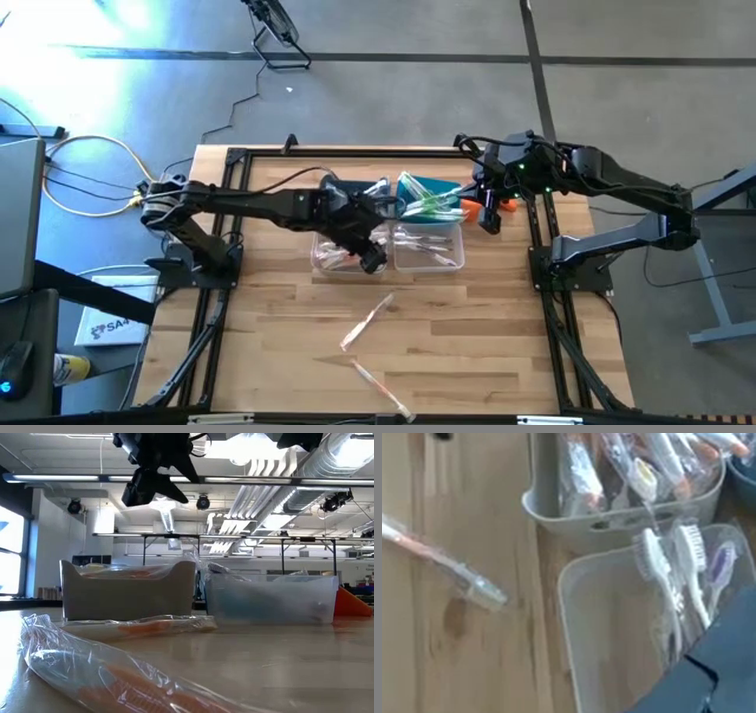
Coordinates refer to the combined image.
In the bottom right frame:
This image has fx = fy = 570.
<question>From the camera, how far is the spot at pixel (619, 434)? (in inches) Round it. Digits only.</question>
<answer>16</answer>
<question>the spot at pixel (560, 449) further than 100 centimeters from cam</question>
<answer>no</answer>
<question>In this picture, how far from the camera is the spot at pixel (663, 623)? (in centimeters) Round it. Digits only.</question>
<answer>36</answer>
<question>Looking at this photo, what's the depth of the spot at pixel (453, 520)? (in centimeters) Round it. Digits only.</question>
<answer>49</answer>
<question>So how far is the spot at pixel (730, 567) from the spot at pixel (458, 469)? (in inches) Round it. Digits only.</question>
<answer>10</answer>
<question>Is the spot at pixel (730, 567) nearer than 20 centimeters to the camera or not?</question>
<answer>no</answer>
